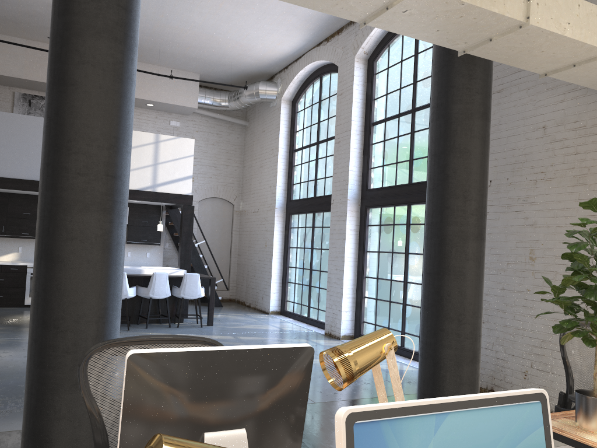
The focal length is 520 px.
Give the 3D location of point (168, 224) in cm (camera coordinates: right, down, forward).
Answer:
(-315, -17, 1251)

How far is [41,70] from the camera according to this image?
10648mm

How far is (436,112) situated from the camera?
4.57 m

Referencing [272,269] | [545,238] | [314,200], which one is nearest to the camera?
[545,238]

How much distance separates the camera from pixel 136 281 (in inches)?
357

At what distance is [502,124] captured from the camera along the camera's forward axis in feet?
18.8

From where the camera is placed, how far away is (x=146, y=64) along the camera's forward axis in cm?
1157

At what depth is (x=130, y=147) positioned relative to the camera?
3.35 meters

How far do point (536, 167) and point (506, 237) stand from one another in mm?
797

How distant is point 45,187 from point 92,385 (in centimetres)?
160

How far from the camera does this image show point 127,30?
10.6ft

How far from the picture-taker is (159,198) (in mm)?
9795

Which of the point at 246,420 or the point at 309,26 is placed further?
the point at 309,26

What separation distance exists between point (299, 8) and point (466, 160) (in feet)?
17.5

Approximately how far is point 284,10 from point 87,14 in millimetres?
6125

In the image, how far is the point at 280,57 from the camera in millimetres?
10772

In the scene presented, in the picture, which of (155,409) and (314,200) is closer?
(155,409)

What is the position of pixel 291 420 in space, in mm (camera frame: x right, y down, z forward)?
(-18, 505, 1383)

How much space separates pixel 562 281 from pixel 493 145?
3920 mm

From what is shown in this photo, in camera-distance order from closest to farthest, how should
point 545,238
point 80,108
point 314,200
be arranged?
point 80,108
point 545,238
point 314,200

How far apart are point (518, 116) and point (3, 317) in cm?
869

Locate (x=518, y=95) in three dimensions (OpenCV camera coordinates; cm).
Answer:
(236, -147, 556)

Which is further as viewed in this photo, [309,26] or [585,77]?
[309,26]
